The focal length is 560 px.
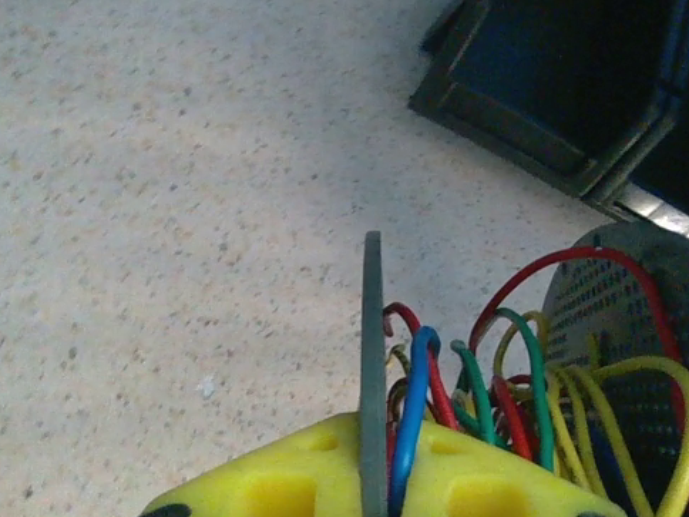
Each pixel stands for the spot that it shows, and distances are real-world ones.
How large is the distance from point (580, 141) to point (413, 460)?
298mm

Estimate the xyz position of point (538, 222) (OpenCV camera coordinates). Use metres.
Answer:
(0.124, -0.023, 0.348)

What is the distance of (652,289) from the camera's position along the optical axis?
117mm

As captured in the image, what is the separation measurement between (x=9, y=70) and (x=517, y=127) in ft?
0.85

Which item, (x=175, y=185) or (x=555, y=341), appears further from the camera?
(x=175, y=185)

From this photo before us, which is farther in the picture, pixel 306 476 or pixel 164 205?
pixel 164 205

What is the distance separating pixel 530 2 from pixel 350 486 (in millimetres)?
375

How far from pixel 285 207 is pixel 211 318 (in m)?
0.07

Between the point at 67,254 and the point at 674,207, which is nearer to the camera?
the point at 67,254

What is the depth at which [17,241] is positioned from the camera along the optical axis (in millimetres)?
263

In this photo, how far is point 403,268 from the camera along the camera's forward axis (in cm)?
31.7

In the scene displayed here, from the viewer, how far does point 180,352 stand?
278 mm

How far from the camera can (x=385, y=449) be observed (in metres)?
0.07

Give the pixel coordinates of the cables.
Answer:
[416, 390]

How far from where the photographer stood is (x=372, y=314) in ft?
0.30

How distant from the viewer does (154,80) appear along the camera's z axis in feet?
0.95

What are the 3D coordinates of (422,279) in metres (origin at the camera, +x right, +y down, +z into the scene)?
(0.045, 0.012, 0.320)

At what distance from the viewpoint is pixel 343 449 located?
7.9 cm
